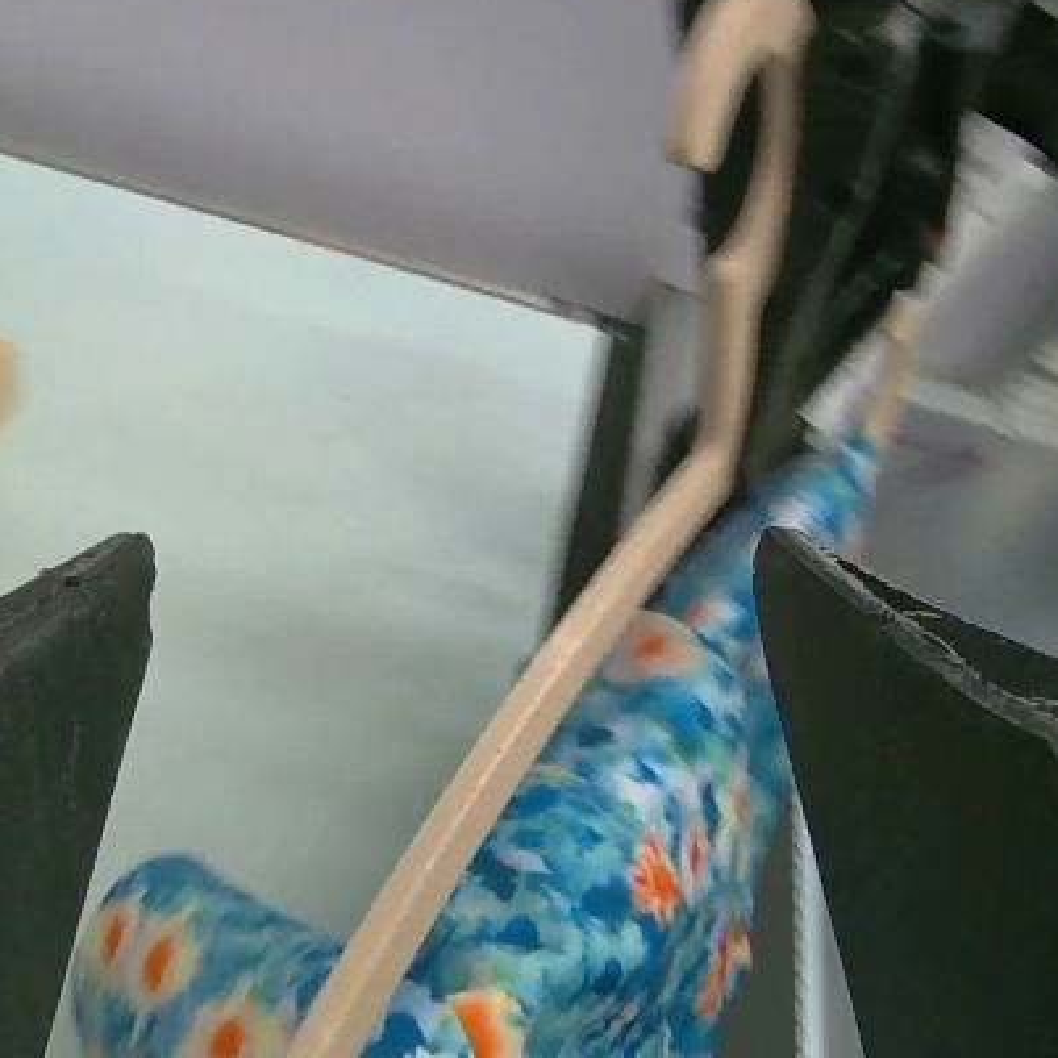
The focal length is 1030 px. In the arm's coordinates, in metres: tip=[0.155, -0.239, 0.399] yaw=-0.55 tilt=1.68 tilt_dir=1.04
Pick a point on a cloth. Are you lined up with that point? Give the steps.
Cloth: at (593, 927)
Where the gripper would land, going straight down: below the picture
Offset right in the picture ≈ 0.060 m
Offset up in the picture ≈ 0.000 m
Picture right, in the arm's axes = (cos(yaw), sin(yaw)) = (cos(-0.55), sin(-0.55)) = (0.853, -0.523)
Picture up, in the arm's axes = (-sin(yaw), cos(yaw)) = (0.523, 0.853)
Move = offset right × picture right + offset up × picture up = 0.060 × (0.853, -0.523) + 0.000 × (0.523, 0.853) = (0.051, -0.031) m
New position = tip + move = (0.155, -0.239) + (0.051, -0.031) = (0.206, -0.270) m
Distance to move = √(0.051² + (-0.031)²) = 0.060 m
Lined up (within 0.02 m)? 0.060 ≥ 0.02, so no
